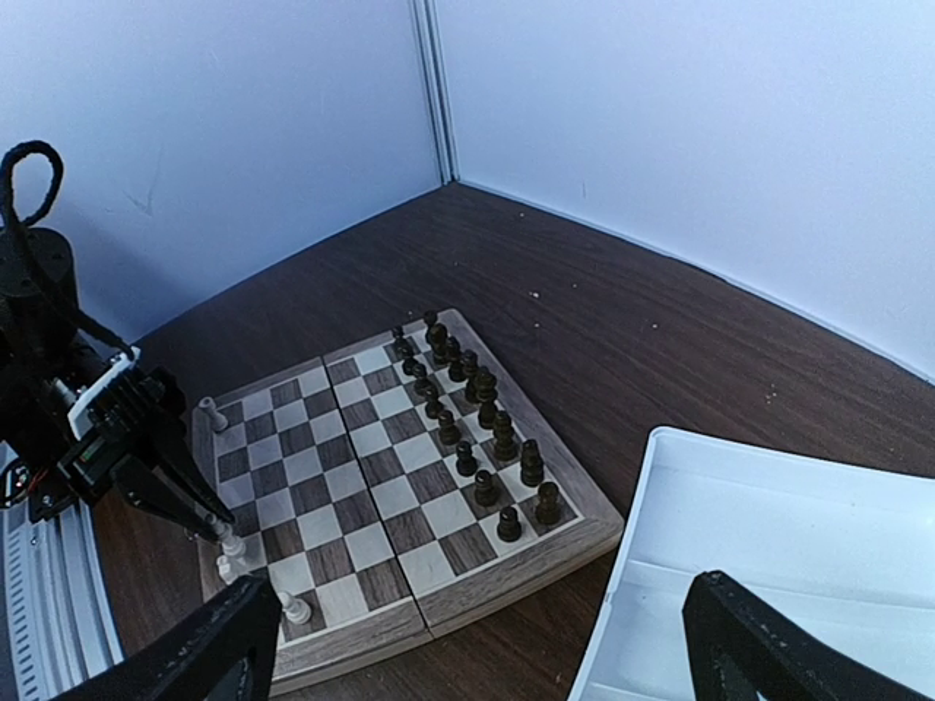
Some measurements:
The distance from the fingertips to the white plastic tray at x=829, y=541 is 32.7 cm.
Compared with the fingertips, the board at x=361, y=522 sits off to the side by 8.0 cm left.
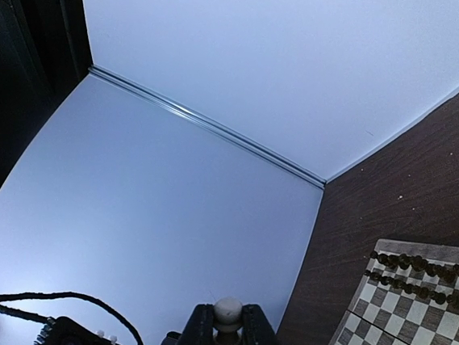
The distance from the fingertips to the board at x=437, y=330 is 32.6 cm.
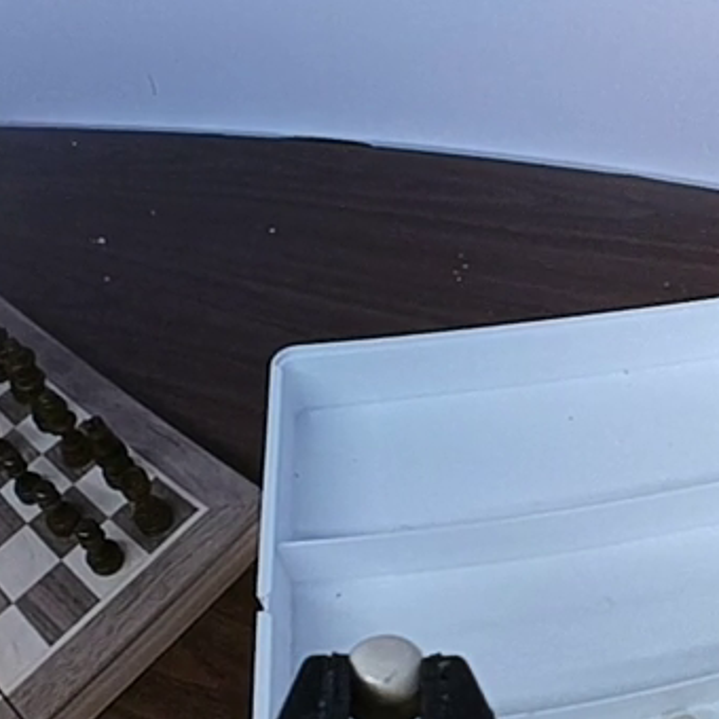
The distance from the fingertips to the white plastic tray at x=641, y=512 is 21.7 cm.
